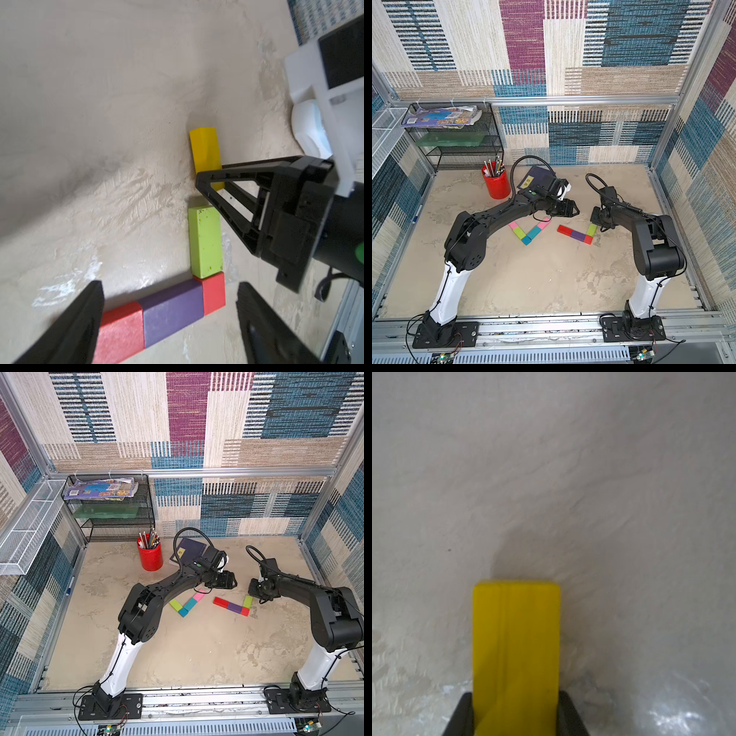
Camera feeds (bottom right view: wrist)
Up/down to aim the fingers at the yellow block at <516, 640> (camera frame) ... Up
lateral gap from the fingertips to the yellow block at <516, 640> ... Left by 0.1 cm
